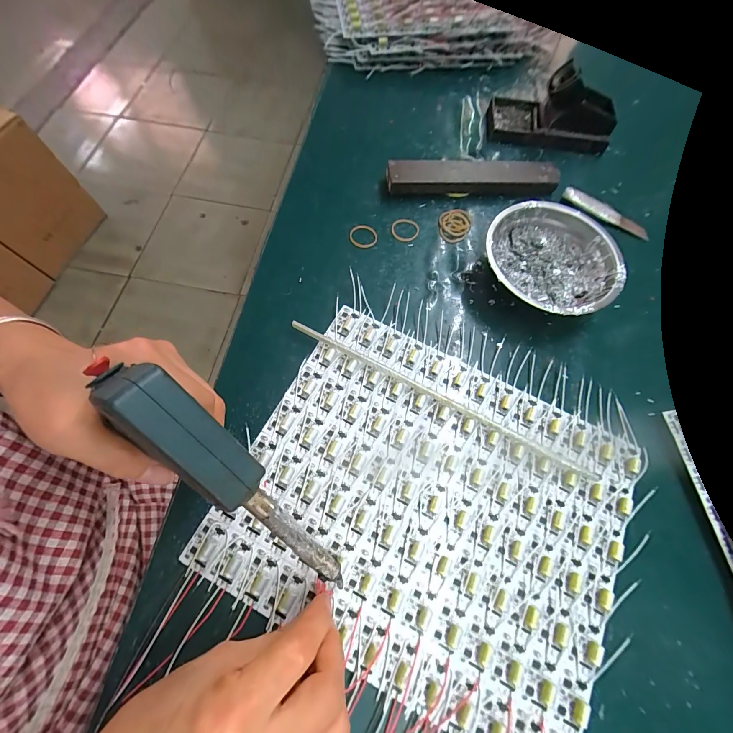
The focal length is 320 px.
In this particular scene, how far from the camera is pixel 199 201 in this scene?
4.286ft

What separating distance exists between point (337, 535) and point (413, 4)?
59.8 centimetres

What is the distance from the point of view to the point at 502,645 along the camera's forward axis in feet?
0.73

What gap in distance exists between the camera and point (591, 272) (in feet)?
1.06

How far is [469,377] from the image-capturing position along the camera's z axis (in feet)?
0.96

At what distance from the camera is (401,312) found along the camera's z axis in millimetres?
312

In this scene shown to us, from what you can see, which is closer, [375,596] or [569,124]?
[375,596]

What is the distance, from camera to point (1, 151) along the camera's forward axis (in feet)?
2.95

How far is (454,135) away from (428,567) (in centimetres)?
48.9

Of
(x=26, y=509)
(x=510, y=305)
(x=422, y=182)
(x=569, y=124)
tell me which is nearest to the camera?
(x=26, y=509)

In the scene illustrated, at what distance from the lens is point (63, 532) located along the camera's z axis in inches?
8.51

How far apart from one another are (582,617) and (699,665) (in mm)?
84

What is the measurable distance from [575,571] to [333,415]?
21.7cm

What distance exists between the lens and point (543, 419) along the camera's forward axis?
0.28 meters

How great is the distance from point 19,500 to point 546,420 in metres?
0.38

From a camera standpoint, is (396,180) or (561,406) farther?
(396,180)

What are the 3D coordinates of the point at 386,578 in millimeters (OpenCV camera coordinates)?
(15, 154, 234)

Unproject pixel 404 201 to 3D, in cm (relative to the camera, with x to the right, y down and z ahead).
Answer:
(4.4, -18.4, 36.4)

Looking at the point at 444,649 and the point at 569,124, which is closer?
the point at 444,649

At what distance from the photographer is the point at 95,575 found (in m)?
0.26

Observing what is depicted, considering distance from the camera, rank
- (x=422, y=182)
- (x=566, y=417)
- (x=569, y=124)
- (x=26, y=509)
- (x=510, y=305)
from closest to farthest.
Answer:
(x=26, y=509) < (x=566, y=417) < (x=510, y=305) < (x=422, y=182) < (x=569, y=124)

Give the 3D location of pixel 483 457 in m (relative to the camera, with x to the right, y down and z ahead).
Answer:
(0.098, 0.077, 0.269)

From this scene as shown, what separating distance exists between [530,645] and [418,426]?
0.17 meters
